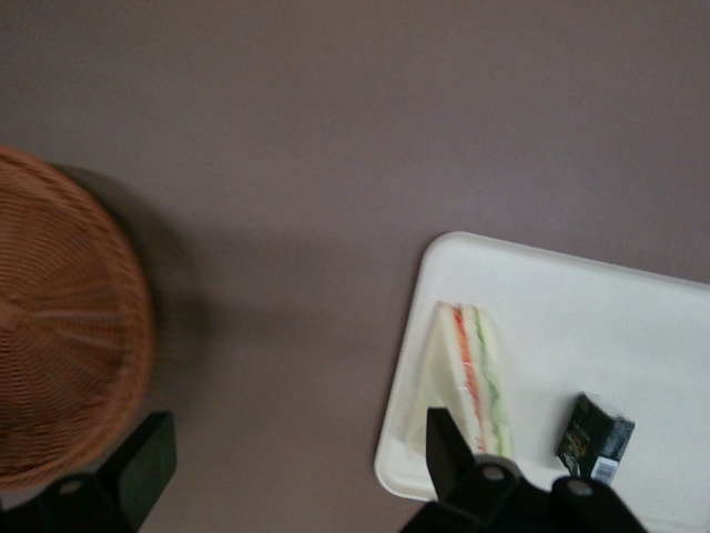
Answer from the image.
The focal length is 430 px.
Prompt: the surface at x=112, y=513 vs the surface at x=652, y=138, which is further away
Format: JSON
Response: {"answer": "surface at x=652, y=138"}

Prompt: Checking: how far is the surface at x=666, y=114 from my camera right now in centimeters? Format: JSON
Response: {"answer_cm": 38.5}

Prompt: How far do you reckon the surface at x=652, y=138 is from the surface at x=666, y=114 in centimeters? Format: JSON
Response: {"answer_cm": 2.2}

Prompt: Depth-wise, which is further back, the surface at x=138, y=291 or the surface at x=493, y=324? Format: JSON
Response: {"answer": "surface at x=493, y=324"}

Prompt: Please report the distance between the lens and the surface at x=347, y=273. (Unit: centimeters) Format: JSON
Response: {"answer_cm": 40.1}

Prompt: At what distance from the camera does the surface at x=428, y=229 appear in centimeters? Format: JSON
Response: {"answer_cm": 39.6}

